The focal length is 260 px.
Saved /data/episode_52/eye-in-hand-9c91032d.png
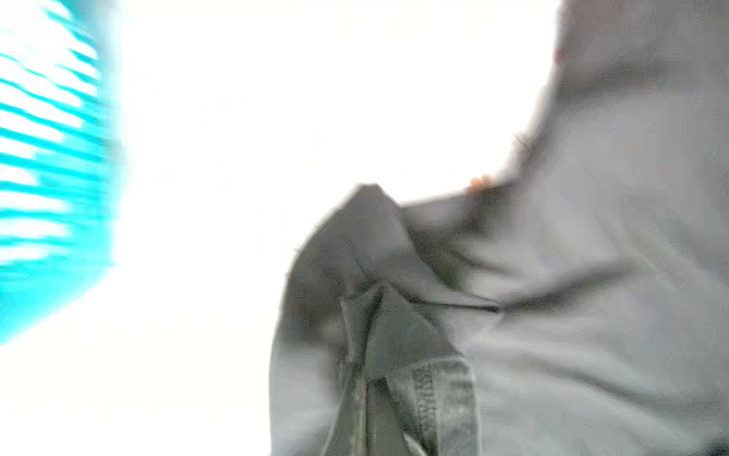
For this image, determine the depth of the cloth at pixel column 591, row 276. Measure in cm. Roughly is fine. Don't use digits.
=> thirteen centimetres
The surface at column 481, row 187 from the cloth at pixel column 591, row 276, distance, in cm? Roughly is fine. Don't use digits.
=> seven centimetres
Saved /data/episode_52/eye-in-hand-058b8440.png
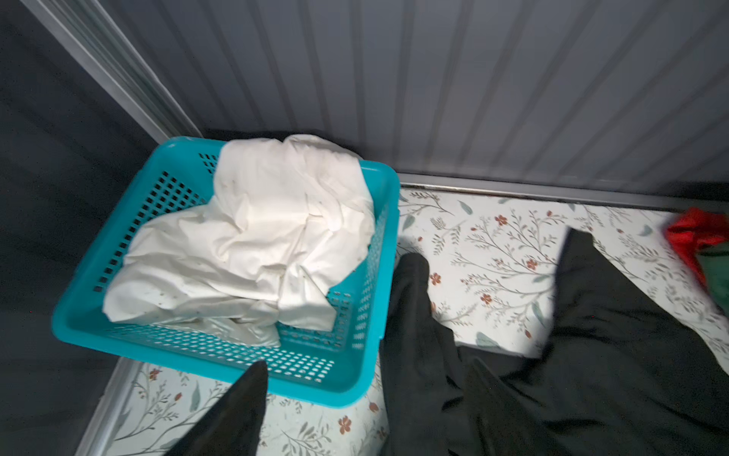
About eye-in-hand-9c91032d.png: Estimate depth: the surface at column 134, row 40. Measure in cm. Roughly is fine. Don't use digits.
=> sixteen centimetres
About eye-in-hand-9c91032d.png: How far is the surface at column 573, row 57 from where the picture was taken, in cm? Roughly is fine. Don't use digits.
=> fourteen centimetres
